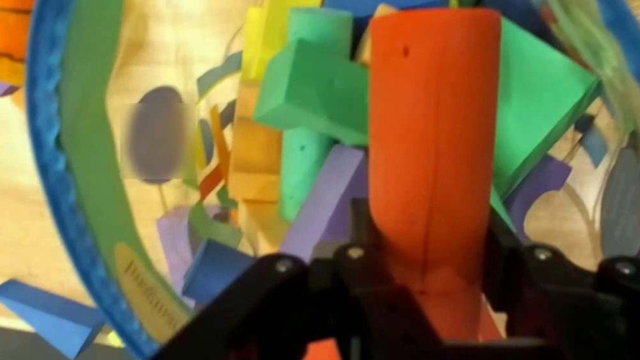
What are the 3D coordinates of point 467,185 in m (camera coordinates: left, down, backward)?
(-0.042, 0.001, -0.133)

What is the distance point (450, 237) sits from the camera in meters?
0.14

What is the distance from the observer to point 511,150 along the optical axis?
0.930ft

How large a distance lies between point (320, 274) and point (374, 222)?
3.0 centimetres

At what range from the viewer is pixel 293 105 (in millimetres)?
242

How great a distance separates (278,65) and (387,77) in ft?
0.46

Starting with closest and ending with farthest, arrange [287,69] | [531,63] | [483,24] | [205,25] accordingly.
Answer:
[483,24]
[287,69]
[531,63]
[205,25]

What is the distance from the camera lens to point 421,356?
8.1 cm

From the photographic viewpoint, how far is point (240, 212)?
0.33 meters

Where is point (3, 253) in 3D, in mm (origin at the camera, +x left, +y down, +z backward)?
(440, 103, -676)

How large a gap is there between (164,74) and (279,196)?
0.27 meters

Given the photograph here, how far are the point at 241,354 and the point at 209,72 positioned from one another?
43.3cm

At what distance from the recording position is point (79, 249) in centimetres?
24.2

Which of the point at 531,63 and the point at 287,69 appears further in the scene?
the point at 531,63

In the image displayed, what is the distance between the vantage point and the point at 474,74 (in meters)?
0.12

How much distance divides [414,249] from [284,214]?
0.580 ft

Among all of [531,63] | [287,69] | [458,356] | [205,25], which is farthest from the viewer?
[205,25]

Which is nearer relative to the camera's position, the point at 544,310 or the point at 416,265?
the point at 544,310

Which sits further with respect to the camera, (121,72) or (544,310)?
(121,72)

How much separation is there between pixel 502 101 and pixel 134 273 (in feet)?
0.77

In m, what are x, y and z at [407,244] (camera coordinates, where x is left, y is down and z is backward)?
(-0.026, 0.019, -0.139)

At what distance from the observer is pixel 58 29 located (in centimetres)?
20.2

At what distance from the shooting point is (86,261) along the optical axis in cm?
24.4
